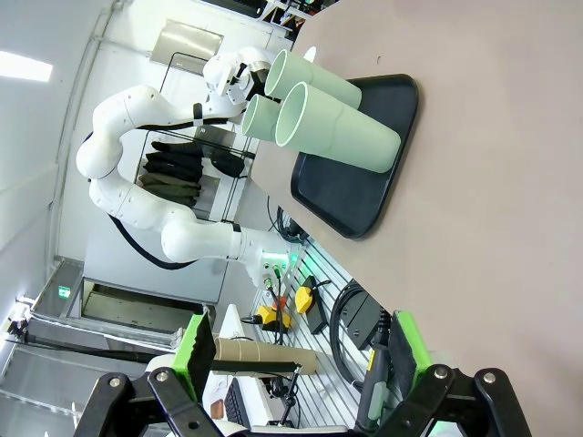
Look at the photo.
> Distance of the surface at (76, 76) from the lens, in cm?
Looks like 317.9 centimetres.
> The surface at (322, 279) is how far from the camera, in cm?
83.6 centimetres or so.
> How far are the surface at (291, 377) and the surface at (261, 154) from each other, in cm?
I get 67.9 centimetres.
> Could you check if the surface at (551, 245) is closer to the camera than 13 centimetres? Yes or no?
No.
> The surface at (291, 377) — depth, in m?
0.736 metres or so.
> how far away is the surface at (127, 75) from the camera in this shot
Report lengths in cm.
Looks like 358.6 centimetres.
